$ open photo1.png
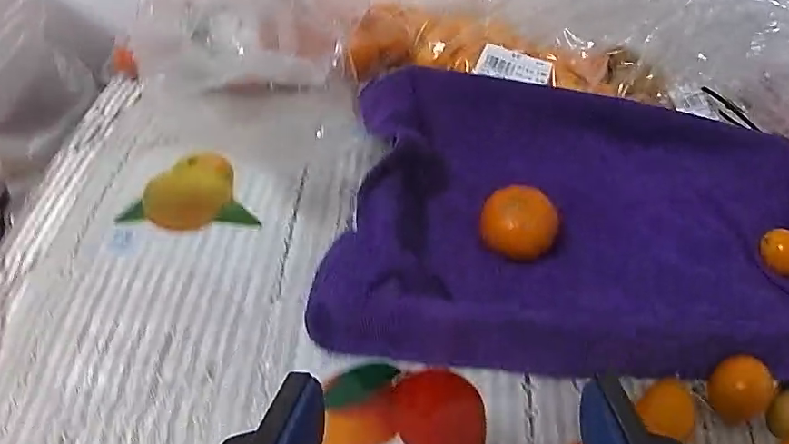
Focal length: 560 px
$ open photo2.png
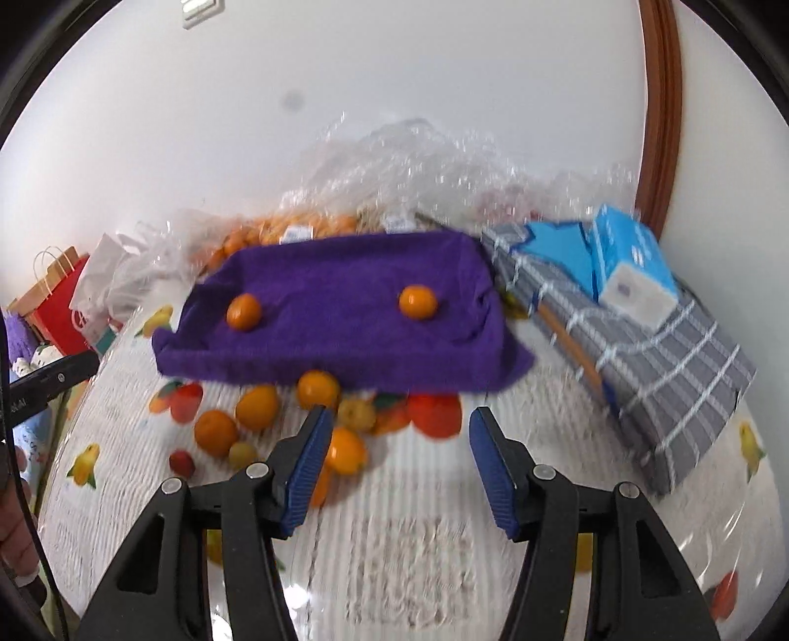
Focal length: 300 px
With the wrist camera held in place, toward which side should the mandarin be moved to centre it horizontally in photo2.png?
Right
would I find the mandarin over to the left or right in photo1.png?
Right
